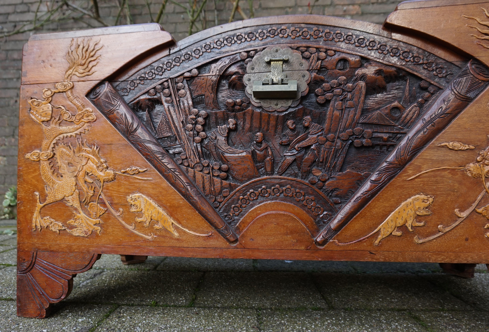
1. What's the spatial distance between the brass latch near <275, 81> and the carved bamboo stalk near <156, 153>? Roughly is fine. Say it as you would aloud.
Two hundred sixty-six millimetres.
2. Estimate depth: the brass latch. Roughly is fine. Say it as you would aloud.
Six hundred twenty-four millimetres.
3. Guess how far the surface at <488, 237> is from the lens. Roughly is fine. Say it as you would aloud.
Five hundred eighty-one millimetres.
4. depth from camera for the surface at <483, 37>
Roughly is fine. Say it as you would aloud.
Five hundred seventy-seven millimetres.
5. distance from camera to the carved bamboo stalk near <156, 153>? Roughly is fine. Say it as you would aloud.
Six hundred forty-eight millimetres.
